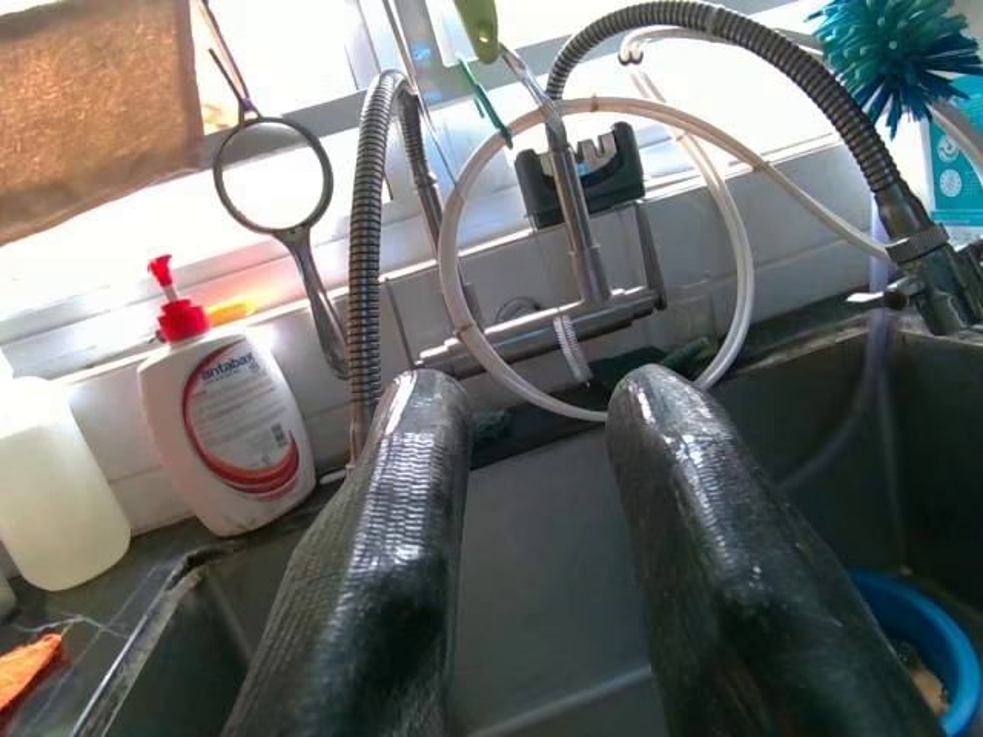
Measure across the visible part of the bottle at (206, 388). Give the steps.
Actual size ≈ 16.4 cm
Opposite edges: (164, 304), (272, 520)
Apparent size = sqrt((272 - 164)^2 + (520 - 304)^2) = 241 px
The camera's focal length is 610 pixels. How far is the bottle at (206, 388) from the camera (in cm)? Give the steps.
Depth = focal length * actual size / apparent size = 610 * 16.4 / 241 = 41.5 cm
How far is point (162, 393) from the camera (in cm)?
39.5
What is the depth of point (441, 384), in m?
0.10
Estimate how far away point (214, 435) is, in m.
0.40
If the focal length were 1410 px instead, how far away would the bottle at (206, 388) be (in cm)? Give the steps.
Depth = focal length * actual size / apparent size = 1410 * 16.4 / 241 = 96.0 cm
